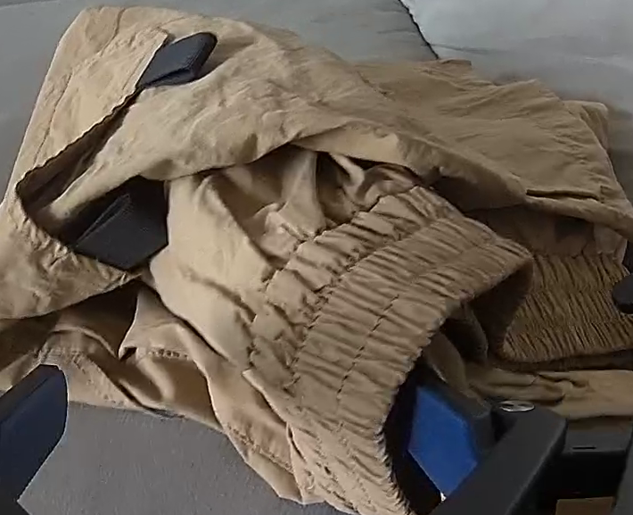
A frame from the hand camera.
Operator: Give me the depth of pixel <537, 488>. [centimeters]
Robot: approximately 8cm
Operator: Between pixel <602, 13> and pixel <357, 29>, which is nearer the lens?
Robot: pixel <602, 13>
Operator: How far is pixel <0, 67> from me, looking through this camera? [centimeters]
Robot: approximately 47cm
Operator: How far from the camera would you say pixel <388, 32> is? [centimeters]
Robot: approximately 56cm
